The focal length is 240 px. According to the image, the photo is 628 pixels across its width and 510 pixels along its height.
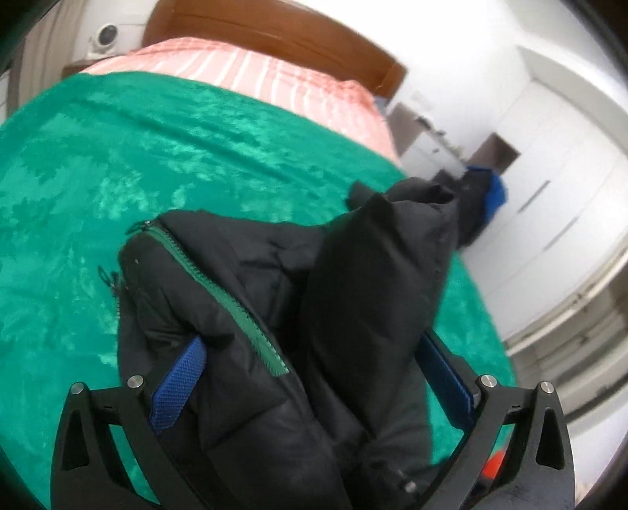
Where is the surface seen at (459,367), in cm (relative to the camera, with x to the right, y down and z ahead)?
(5.2, 3.7, 6.8)

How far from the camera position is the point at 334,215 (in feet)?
1.62

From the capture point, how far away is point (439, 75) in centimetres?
141.0

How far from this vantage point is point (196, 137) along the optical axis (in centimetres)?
40.9

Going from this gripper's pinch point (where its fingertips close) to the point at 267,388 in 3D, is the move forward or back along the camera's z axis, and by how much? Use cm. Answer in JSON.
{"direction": "back", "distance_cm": 4.1}

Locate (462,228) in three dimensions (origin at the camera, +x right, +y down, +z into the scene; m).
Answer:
(1.321, -0.288, 1.802)

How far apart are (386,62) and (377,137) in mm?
742

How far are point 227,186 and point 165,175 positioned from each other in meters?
0.11

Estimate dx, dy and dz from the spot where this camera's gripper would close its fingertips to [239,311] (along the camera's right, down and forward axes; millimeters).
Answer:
(-31, -13, -29)

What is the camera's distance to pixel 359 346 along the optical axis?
95 mm

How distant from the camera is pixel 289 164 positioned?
21.19 inches

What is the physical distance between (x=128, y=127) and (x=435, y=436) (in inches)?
30.44

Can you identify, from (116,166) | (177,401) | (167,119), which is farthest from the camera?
(167,119)

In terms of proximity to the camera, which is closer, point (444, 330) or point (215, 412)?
point (215, 412)

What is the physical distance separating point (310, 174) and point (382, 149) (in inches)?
35.32

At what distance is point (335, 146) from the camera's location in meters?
0.81

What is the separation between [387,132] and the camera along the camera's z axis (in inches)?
56.68

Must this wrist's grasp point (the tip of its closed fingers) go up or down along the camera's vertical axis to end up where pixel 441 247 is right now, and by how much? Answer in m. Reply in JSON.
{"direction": "up", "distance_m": 0.041}

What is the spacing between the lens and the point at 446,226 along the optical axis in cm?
10.0

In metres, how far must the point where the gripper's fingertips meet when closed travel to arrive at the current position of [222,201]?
0.29

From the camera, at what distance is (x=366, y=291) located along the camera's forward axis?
0.10 m

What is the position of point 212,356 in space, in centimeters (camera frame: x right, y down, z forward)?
(-4.4, 4.2, 9.5)

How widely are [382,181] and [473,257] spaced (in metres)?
1.95

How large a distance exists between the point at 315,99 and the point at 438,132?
1238mm

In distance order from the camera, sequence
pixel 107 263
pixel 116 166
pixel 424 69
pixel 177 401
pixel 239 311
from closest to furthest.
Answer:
pixel 177 401 < pixel 239 311 < pixel 107 263 < pixel 116 166 < pixel 424 69

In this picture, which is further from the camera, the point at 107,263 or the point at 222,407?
the point at 107,263

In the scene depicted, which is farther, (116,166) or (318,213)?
(318,213)
